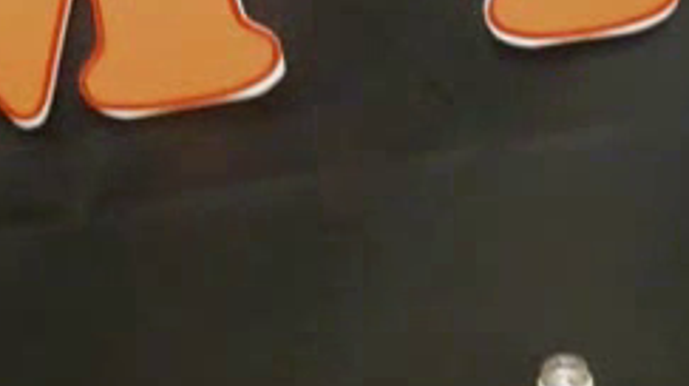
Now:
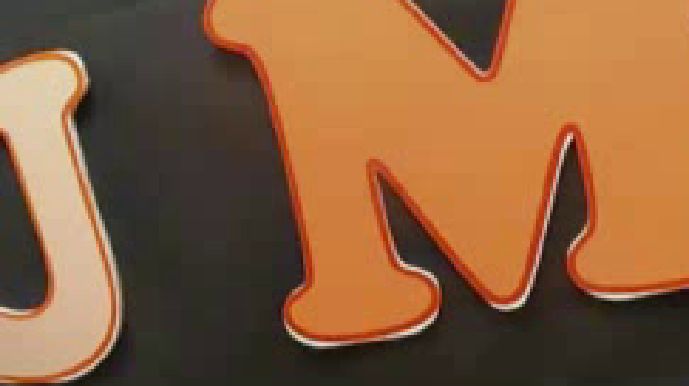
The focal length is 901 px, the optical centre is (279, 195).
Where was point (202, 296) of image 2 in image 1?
out of view
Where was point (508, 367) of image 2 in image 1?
[38, 185]
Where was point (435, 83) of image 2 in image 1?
out of view
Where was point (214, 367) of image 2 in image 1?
out of view
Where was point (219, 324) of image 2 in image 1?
out of view
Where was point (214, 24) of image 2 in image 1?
out of view
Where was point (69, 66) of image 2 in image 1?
out of view
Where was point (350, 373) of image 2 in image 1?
out of view
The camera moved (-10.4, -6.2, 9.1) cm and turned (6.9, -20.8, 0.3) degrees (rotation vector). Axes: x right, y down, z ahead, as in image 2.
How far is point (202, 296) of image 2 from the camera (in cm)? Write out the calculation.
Same point in image 1: out of view, so can't triangulate
Depth ≈ 69.7 cm
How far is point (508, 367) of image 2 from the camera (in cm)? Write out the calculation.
Same point in image 1: (38, 185)
Lens distortion: too large to triangulate
Depth ≈ 61.3 cm
